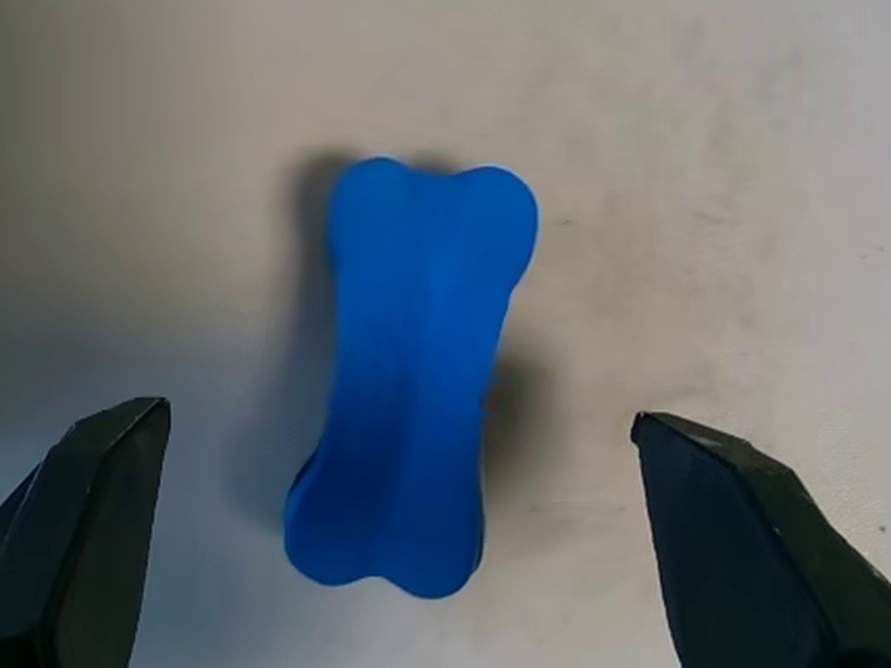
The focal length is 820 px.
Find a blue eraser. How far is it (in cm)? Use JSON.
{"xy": [413, 379], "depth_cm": 12.2}
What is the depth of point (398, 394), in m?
0.123
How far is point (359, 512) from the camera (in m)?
0.124
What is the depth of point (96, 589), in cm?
8.5
